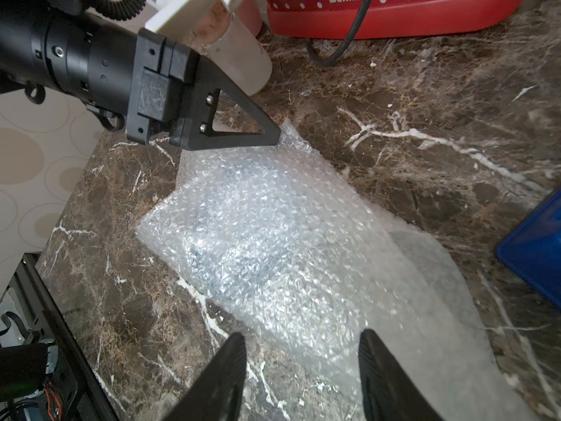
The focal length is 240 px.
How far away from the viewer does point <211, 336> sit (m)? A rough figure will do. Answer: about 0.26 meters
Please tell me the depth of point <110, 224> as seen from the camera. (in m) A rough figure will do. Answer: about 0.43 meters
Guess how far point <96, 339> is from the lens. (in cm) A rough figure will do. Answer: about 36 centimeters
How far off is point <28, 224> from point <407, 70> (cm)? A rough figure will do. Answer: about 77 centimeters
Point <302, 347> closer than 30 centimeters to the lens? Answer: yep
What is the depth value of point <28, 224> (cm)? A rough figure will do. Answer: about 57 centimeters
